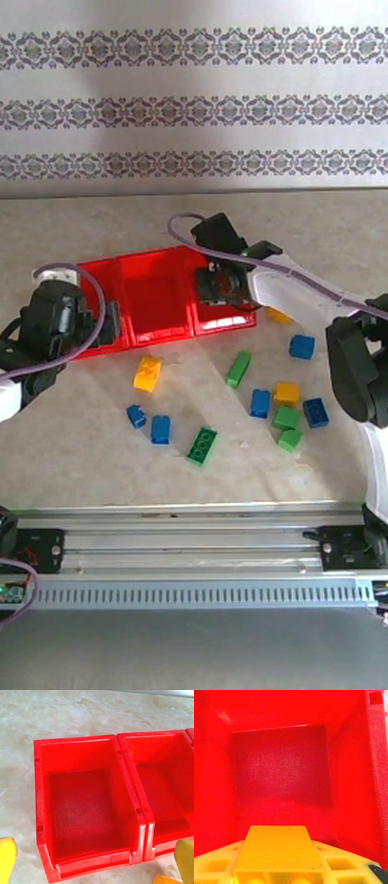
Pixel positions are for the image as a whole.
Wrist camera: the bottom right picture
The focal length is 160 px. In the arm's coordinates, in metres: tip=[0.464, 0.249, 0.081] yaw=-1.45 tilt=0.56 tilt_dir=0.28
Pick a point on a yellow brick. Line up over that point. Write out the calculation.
Yellow brick: pixel (277, 845)
Going straight down, the gripper lands at: (276, 848)
Gap right in the image ≈ 0.003 m
Gap up in the image ≈ 0.007 m
Image right, in the arm's axes = (cos(yaw), sin(yaw)) = (cos(-1.45), sin(-1.45)) = (0.121, -0.993)
Image up, in the arm's axes = (-sin(yaw), cos(yaw)) = (0.993, 0.121)
Move = gap right * image right + gap up * image up = 0.003 * (0.121, -0.993) + 0.007 * (0.993, 0.121) = (0.007, -0.002) m
Goal = tip + move = (0.464, 0.249) + (0.007, -0.002) = (0.471, 0.247) m
Distance to move = sqrt(0.007^2 + (-0.002)^2) = 0.007 m
Lined up before the move (within 0.02 m)? 0.007 < 0.02, so yes
